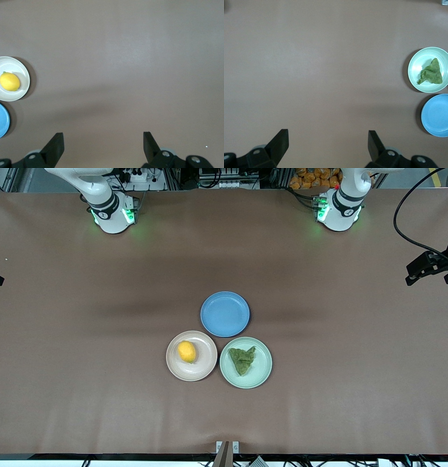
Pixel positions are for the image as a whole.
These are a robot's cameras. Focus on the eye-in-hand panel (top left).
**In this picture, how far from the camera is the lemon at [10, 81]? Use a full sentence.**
The lemon at [10, 81] sits 551 mm from the camera.

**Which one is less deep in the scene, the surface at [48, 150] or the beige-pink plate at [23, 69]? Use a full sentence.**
Between the surface at [48, 150] and the beige-pink plate at [23, 69], the one more in the foreground is the surface at [48, 150].

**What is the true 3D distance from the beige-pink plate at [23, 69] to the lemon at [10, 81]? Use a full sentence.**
The estimated distance from the lemon at [10, 81] to the beige-pink plate at [23, 69] is 73 mm.

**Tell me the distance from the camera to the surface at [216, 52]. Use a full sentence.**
From where the picture was taken, the surface at [216, 52] is about 601 mm away.

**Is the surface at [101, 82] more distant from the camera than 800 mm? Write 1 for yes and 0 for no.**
0

